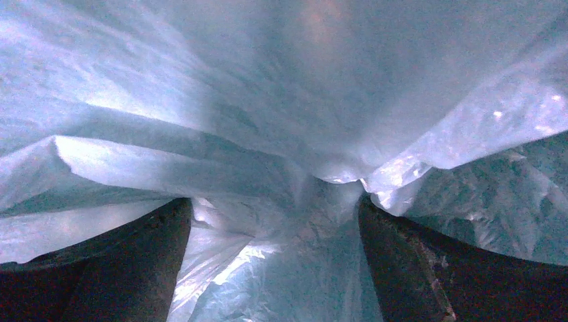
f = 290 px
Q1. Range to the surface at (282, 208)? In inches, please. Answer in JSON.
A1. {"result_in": 4.7}

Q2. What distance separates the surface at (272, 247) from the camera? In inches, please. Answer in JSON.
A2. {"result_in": 5.1}

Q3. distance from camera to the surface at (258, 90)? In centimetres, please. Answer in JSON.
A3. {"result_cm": 9.8}

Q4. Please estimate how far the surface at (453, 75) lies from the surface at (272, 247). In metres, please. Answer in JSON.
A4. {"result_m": 0.095}

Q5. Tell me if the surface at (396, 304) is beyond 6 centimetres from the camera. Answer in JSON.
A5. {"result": true}

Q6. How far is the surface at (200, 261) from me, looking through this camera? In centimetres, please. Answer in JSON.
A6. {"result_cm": 12.6}

